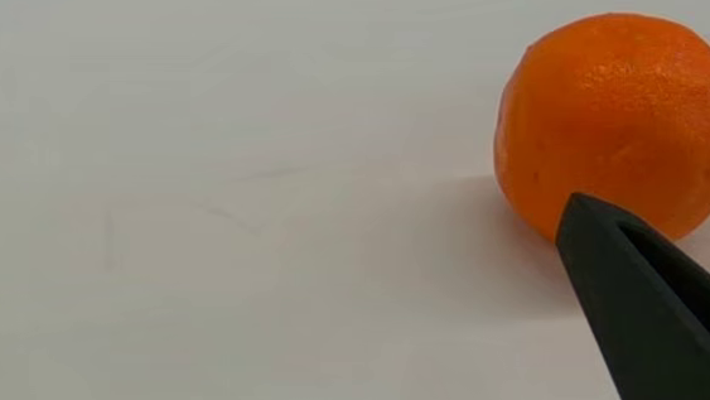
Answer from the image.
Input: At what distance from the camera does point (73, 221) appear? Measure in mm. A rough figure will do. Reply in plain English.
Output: Point (73, 221) sits about 310mm away.
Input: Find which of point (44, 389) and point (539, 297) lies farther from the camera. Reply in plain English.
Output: Point (539, 297) sits farther back.
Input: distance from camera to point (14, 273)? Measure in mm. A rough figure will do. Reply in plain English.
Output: I'd estimate 285mm.
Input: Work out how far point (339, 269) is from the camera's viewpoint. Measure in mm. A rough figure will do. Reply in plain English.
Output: I'd estimate 292mm.
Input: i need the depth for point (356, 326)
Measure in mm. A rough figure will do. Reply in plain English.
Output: Depth: 270mm.
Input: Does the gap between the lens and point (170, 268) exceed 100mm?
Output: yes
